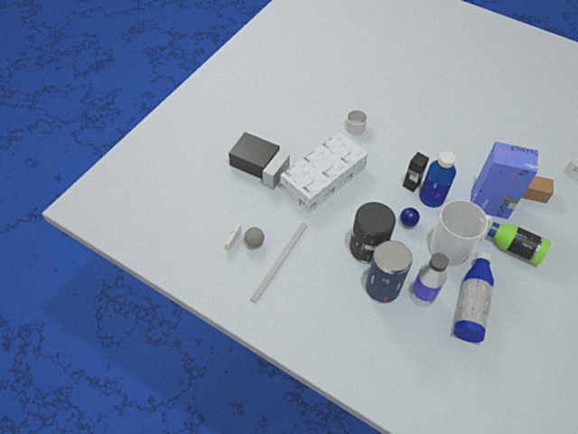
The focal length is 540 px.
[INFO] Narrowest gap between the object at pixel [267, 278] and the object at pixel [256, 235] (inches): 1.6
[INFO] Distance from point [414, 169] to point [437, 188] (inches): 2.4
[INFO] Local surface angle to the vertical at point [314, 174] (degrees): 90
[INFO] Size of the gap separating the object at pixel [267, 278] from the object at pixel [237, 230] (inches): 3.6
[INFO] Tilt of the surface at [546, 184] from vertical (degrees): 90
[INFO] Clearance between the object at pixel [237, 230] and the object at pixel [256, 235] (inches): 0.6
